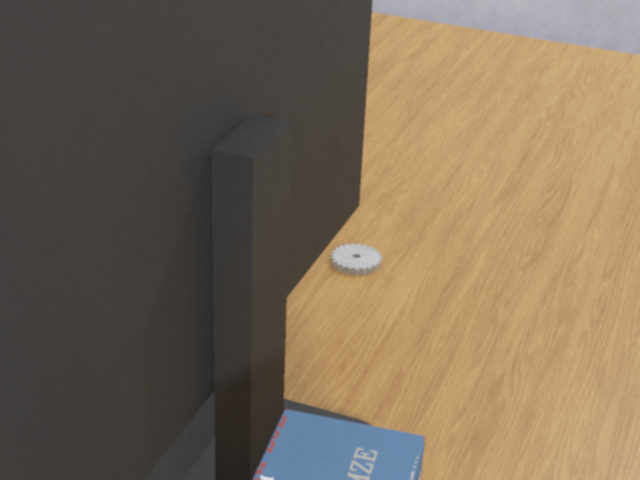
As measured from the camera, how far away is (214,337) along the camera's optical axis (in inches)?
25.48

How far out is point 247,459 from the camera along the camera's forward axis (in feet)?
2.243

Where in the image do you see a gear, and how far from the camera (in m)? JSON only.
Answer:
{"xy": [356, 259], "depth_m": 1.027}

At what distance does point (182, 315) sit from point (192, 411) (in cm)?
7.5

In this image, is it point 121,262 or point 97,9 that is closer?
point 97,9

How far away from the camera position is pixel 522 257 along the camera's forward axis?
41.64 inches

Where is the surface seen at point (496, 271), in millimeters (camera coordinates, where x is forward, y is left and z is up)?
(1032, -170, -30)

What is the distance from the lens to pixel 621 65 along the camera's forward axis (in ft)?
5.106

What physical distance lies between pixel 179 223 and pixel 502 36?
46.32 inches

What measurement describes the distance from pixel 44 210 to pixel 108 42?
7.9 cm

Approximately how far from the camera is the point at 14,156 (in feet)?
1.366

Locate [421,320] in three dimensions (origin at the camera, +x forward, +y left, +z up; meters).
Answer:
(0.953, -0.090, -0.072)

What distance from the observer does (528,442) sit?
2.666ft

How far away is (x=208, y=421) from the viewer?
0.804 metres

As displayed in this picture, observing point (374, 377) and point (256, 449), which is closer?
point (256, 449)

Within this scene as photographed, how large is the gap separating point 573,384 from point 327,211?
0.835 ft

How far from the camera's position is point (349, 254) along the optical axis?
1035 millimetres
